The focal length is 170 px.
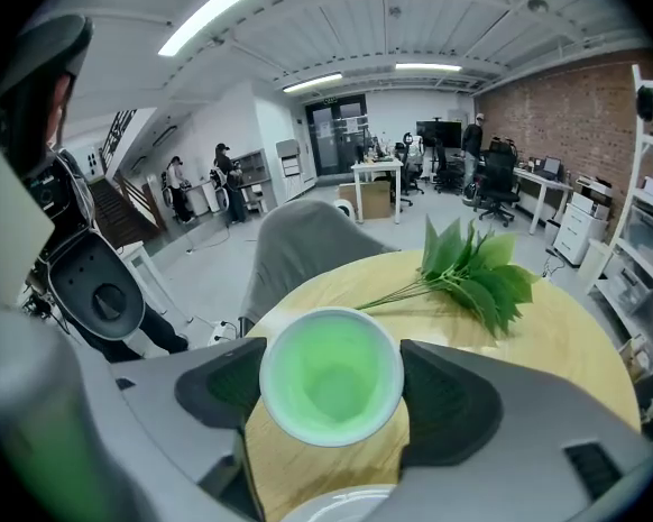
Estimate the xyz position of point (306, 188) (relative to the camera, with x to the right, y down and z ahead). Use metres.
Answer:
(-0.606, -2.212, 4.878)

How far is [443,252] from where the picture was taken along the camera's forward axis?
0.640 feet

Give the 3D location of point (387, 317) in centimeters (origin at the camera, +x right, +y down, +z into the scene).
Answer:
(8.2, 7.6, 21.4)

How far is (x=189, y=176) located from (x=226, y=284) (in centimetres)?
408.4

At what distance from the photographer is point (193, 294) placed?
166.6cm

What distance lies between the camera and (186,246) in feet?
8.835

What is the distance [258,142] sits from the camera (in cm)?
289.9

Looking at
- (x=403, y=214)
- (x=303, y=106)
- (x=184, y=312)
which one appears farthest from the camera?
(x=303, y=106)

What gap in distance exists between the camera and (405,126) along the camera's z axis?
3.718 metres

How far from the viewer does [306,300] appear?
0.267m

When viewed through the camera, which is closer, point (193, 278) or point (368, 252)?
point (368, 252)

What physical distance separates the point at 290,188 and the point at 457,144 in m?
4.835

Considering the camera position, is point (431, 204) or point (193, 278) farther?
point (431, 204)

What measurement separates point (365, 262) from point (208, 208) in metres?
4.877

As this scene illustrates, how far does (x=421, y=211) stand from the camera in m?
2.476

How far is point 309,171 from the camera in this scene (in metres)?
5.026

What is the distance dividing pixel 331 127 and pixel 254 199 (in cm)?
350.6
